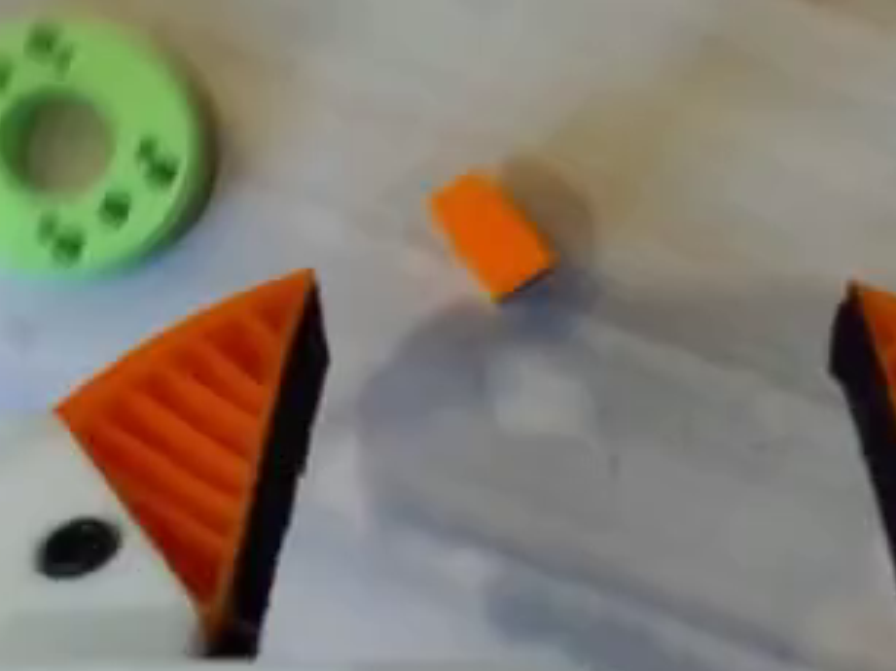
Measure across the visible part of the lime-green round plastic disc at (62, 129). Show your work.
Physical size: about 8.2 cm
Edge pixels: (62, 18), (62, 272)
Size in pixels = 272 - 18 = 254 px
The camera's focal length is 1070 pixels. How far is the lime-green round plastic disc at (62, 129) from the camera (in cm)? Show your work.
Depth = focal length * physical size / size in pixels = 1070 * 8.2 / 254 = 34.5 cm
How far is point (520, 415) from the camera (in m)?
0.368
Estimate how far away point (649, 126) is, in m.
0.378
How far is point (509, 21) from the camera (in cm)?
37.6
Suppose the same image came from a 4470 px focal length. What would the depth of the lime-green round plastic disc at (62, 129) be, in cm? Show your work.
Depth = focal length * physical size / size in pixels = 4470 * 8.2 / 254 = 144.3 cm
